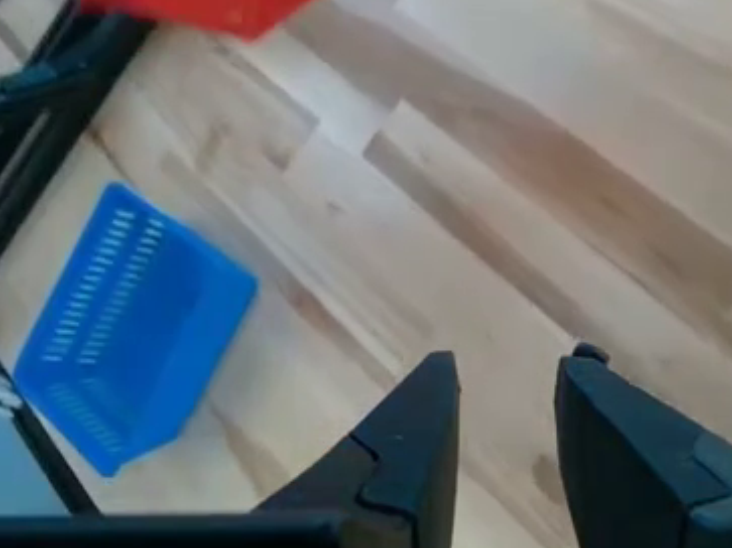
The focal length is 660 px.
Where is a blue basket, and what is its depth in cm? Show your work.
Location: (150, 297)
Endpoints: (51, 297), (206, 380)
Size in pixels = √((206 - 51)² + (380 - 297)²) = 176 px
True size ≈ 11.8 cm
Distance = focal length × true size / size in pixels = 660 × 11.8 / 176 = 44.3 cm
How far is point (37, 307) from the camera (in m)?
0.510
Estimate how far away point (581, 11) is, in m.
0.379
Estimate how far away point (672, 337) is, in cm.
33.8
